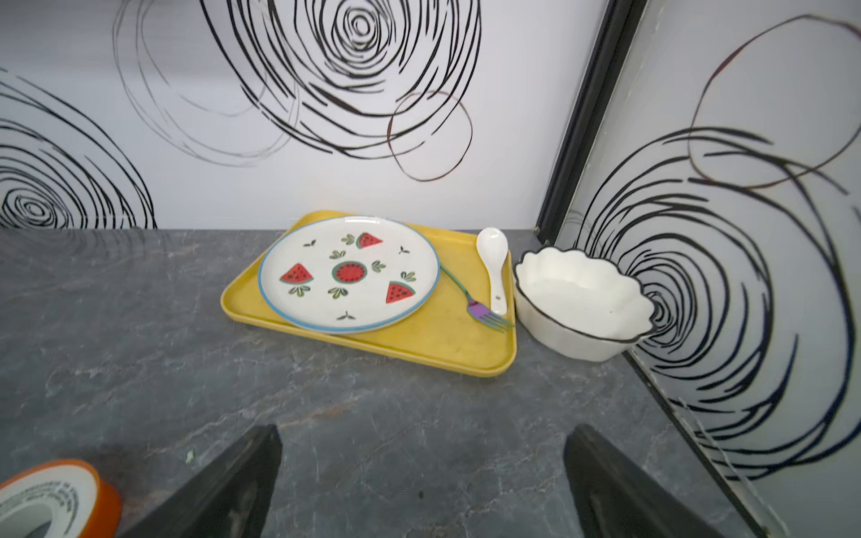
Q1. What advance is still needed to bring the fingertips level with the orange white-faced spool at column 67, row 484?
A. 3 cm B. 4 cm
A1. B

Q2. Where does the orange white-faced spool at column 67, row 484 sit laterally compared with the fingertips?
A. right by 21 cm B. left by 21 cm
A2. B

